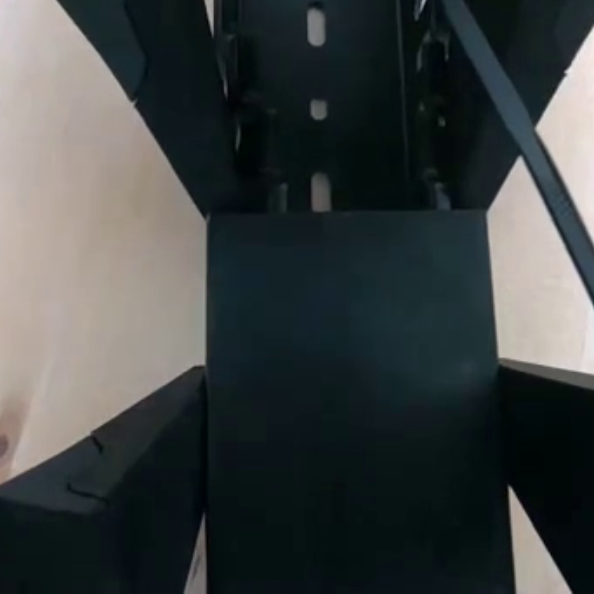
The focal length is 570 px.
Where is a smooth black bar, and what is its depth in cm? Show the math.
Pixel: (356, 483)
Edge pixels: (210, 403), (495, 401)
Span in the image = sqrt((495 - 210)**2 + (403 - 401)**2) = 285 px
True span ~ 4.6 cm
Distance from the camera = focal length * true span / span in the image = 570 * 4.6 / 285 = 9.2 cm
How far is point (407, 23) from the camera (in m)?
0.114
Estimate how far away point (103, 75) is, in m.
0.153
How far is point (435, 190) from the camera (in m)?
0.103
